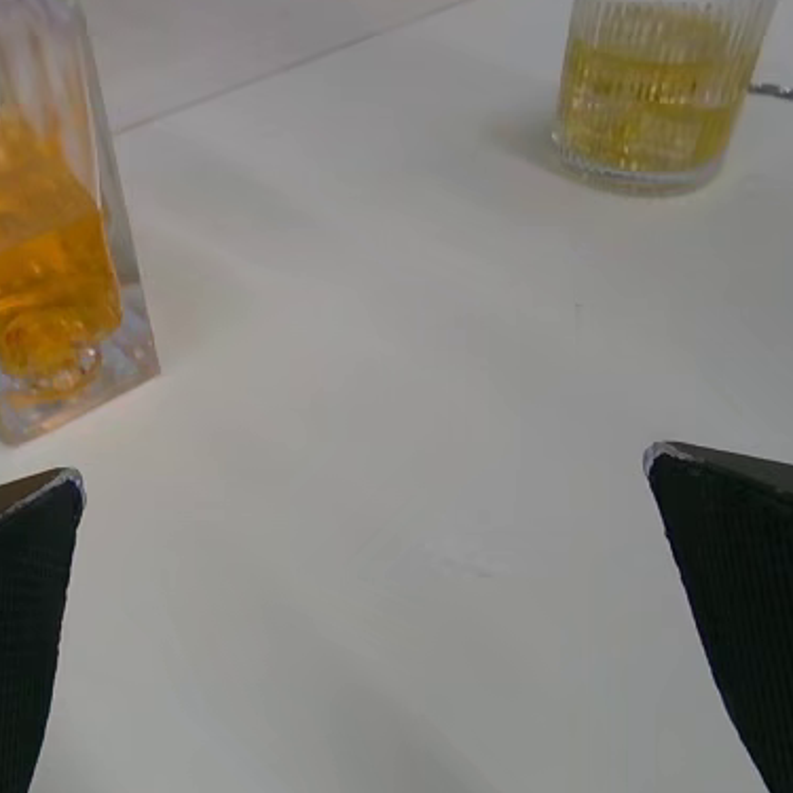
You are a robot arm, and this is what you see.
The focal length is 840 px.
What's the z-distance of the liquid at <654, 91> from the camera? Round it. Around 0.30 m.
Hey, how wide's the liquid at <654, 91>? Round it. Around 0.06 m.
